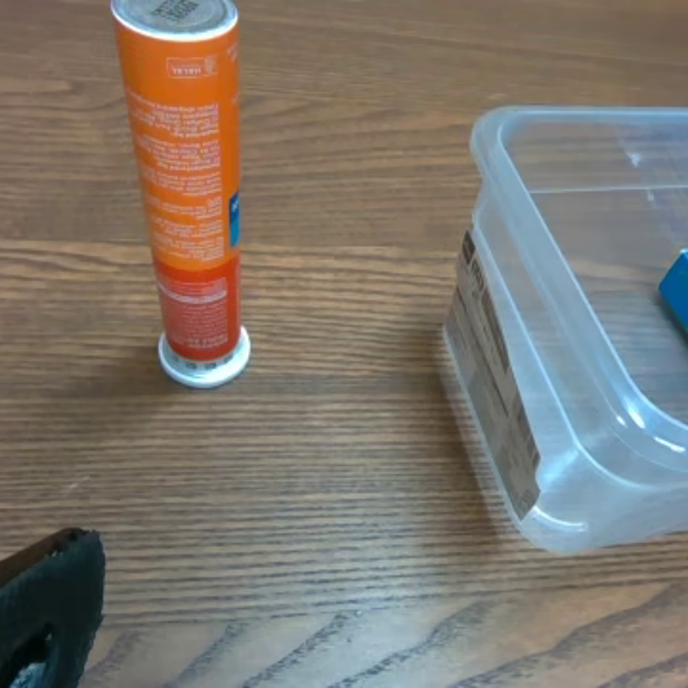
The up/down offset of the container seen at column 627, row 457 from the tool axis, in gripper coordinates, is 0.9 in down.
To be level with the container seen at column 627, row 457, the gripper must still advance 2.4 in.
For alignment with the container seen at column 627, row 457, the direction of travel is right.
